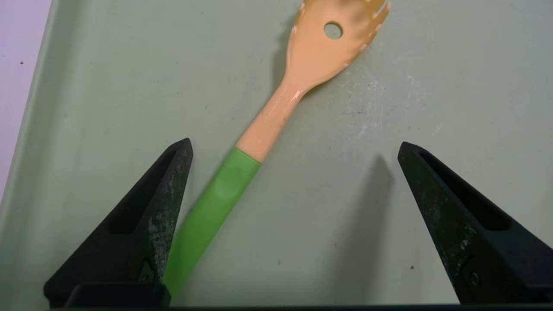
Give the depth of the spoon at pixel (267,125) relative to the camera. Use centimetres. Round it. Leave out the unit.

12

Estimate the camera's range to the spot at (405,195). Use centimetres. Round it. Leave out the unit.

14

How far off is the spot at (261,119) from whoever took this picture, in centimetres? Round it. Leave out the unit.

12

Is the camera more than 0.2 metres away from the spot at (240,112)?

nope

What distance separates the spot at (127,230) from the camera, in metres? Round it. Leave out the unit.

0.08

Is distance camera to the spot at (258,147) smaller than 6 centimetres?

nope

